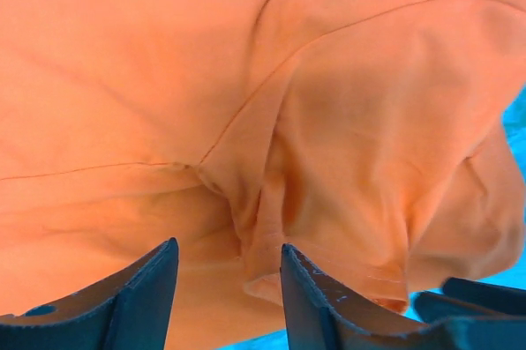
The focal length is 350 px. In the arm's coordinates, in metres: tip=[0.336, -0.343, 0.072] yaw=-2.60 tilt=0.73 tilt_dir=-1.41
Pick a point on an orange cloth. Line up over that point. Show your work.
Orange cloth: pixel (238, 127)
Where the gripper would land: (205, 222)
Error right in the image ≈ 0.013 m
Error up in the image ≈ 0.052 m
Image right, in the arm's axes = (cos(yaw), sin(yaw)) = (cos(-2.60), sin(-2.60)) = (-0.857, -0.516)
Image up, in the arm's axes = (-sin(yaw), cos(yaw)) = (0.516, -0.857)
Move = error right × image right + error up × image up = 0.013 × (-0.857, -0.516) + 0.052 × (0.516, -0.857) = (0.016, -0.051) m
New position = tip + move = (0.336, -0.343) + (0.016, -0.051) = (0.352, -0.394) m
Distance to move = √(0.016² + (-0.051)²) = 0.053 m
Lined up already (within 0.02 m)? 0.053 ≥ 0.02, so no
